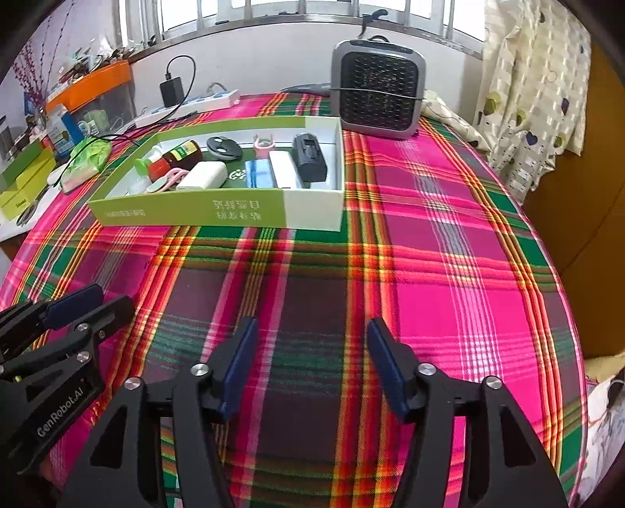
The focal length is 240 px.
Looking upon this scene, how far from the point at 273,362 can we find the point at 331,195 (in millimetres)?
101

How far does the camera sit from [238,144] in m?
0.253

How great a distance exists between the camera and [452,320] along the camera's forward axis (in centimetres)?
12.5

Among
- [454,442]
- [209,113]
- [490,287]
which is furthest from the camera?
[209,113]

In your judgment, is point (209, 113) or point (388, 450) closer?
point (388, 450)

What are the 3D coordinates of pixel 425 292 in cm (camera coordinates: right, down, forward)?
(7.2, 1.9, 13.7)

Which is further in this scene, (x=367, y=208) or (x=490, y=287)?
(x=367, y=208)

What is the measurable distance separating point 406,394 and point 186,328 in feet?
0.388

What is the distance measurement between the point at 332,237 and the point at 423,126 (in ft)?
1.094

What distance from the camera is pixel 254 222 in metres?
0.165

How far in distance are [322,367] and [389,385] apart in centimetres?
4.1

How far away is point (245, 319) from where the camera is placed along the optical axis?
0.106 metres

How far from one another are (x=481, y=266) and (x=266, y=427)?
6.94 inches

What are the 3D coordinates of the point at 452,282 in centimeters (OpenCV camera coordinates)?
(9.5, 1.4, 14.1)

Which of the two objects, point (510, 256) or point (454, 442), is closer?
point (454, 442)

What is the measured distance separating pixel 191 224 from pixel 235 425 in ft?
0.479

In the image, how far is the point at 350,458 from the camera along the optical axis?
0.082 m

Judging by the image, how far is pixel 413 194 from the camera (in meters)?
0.200

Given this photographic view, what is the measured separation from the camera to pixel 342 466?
3.14 inches

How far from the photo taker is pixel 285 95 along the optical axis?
0.427 meters

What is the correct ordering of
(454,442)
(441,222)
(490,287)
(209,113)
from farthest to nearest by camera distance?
(209,113), (441,222), (490,287), (454,442)

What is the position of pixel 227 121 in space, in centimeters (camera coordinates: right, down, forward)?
(-9.6, -16.3, 23.2)

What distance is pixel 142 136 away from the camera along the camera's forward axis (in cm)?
34.3
